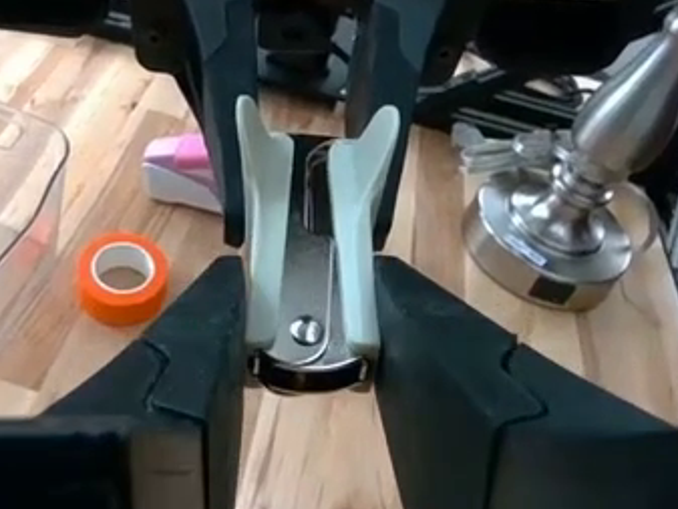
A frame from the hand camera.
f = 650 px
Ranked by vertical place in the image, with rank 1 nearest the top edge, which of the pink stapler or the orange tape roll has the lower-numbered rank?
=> the pink stapler
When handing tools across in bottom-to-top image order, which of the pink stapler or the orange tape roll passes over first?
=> the orange tape roll
